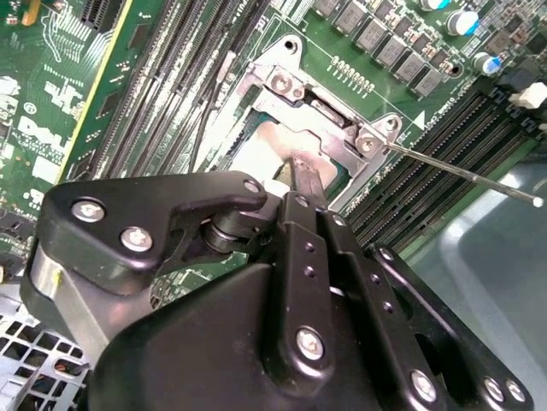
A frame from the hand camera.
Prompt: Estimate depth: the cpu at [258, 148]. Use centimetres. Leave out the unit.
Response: 15.3

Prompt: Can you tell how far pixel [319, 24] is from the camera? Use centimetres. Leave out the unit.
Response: 13.3

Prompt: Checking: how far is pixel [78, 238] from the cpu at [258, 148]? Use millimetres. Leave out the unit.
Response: 97

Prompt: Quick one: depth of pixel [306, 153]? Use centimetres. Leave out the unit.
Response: 15.4

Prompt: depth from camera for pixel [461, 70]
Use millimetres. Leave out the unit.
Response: 141

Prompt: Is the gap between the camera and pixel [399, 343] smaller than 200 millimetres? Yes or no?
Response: Yes

